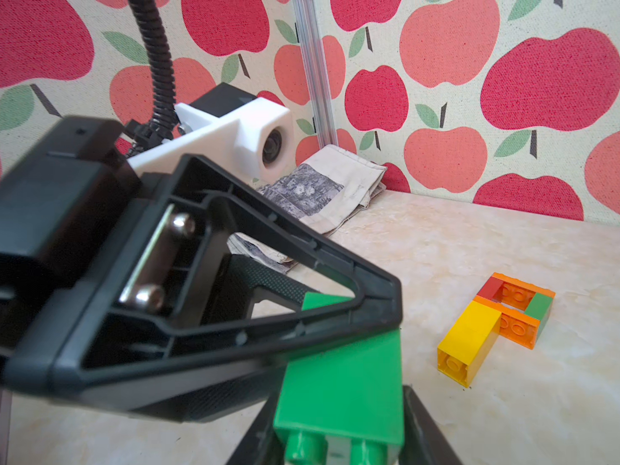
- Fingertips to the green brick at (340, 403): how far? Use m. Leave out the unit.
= 0.014
